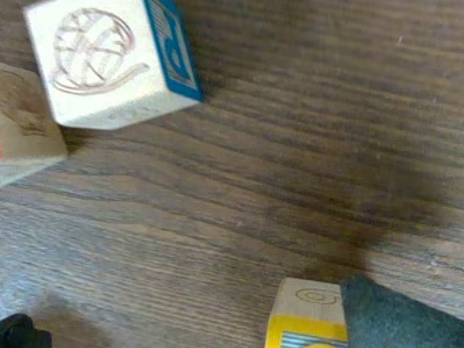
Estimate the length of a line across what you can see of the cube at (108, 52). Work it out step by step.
Real size ≈ 4.1 cm
Endpoints: (40, 73), (184, 31)
Apparent size = √((184 - 40)² + (73 - 31)²) = 150 px
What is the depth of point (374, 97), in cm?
12.9
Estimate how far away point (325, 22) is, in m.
0.130
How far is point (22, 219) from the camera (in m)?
0.149
